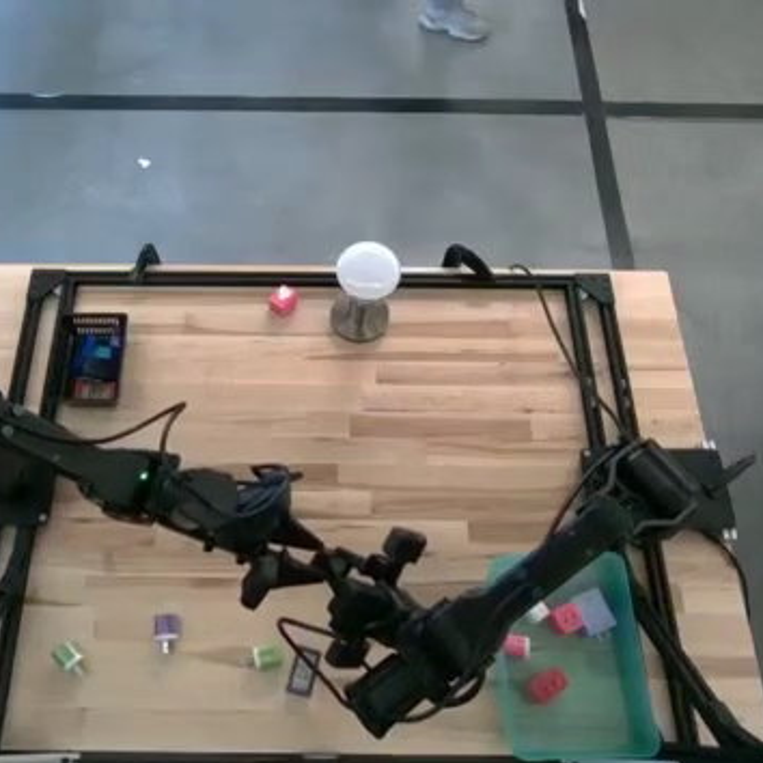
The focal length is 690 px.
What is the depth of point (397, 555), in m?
0.785
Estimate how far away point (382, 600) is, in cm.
75.3
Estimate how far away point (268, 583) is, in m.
0.730
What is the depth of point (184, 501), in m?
0.701
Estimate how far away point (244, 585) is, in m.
0.747
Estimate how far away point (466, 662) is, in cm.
65.7
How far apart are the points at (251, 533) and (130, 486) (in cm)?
14.5
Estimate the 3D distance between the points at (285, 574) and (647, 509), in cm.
39.3
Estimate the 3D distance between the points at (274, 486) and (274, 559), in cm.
8.0
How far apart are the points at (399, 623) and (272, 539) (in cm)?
19.4
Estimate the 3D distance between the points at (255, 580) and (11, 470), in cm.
39.8
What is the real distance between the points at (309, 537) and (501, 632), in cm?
27.5
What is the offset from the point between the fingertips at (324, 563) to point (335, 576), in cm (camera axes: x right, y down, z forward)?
1.4, 2.2, 2.1
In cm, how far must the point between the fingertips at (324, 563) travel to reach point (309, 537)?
3.7
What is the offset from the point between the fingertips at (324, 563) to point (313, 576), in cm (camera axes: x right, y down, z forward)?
-1.4, 0.7, -3.4
